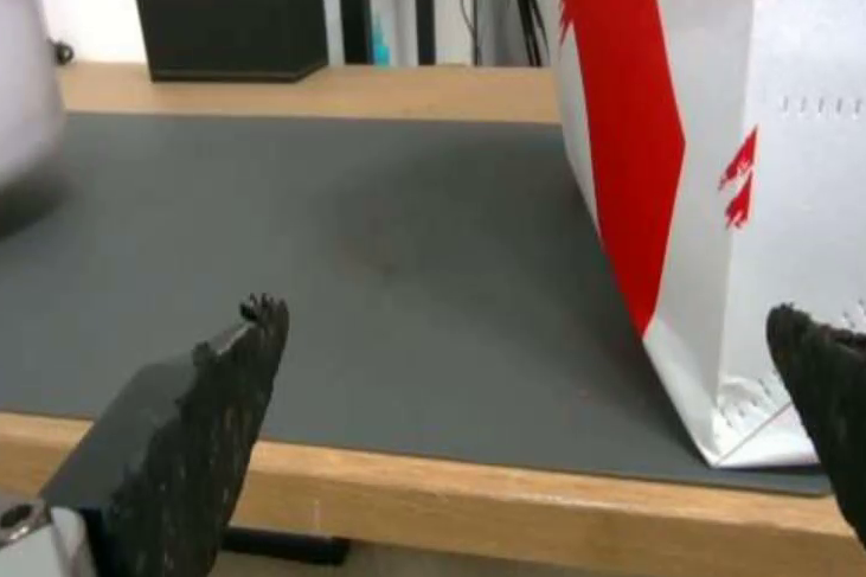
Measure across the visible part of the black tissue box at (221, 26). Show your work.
Physical span ≈ 22.9 cm
Edge pixels: (141, 26), (325, 26)
Span in the image = 325 − 141 = 184 px
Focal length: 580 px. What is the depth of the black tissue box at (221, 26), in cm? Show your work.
Distance = focal length × physical span / span in the image = 580 × 22.9 / 184 = 72.2 cm
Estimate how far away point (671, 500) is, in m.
0.223
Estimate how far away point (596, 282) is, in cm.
33.5
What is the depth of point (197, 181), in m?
0.456
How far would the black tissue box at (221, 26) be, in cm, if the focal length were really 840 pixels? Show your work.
Distance = focal length × physical span / span in the image = 840 × 22.9 / 184 = 104.5 cm
